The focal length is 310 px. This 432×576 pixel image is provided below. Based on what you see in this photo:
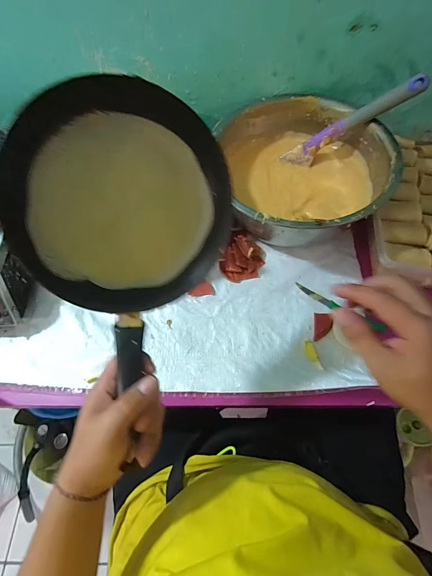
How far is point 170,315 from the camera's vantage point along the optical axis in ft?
1.68

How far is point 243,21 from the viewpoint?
49.7cm

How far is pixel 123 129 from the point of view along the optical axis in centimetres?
30.2

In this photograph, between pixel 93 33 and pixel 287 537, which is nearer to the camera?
pixel 287 537

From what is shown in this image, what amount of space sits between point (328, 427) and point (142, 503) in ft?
0.94

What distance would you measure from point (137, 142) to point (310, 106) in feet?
1.40

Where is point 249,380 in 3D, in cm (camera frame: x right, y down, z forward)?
(4.9, 13.6, 45.3)

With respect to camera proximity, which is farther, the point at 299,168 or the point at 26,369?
the point at 299,168

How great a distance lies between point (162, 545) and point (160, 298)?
25.0 cm

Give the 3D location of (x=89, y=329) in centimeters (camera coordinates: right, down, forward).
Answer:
(-20.4, 6.7, 49.8)

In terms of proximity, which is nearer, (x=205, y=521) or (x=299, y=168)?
(x=205, y=521)

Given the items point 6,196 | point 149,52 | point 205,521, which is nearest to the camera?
point 6,196

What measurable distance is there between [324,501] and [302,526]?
52 millimetres

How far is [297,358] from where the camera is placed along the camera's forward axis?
18.35 inches

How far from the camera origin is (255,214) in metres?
0.45

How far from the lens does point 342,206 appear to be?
52.9cm

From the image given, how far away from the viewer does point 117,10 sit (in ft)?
1.59

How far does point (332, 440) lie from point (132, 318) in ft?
1.11

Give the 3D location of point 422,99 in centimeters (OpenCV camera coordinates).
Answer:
(39.7, -36.1, 59.2)

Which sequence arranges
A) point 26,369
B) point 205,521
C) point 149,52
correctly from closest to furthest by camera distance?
point 205,521 → point 26,369 → point 149,52

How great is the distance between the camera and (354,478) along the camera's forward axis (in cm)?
42.6

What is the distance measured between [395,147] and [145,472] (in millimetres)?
645

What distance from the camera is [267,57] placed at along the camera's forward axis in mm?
537
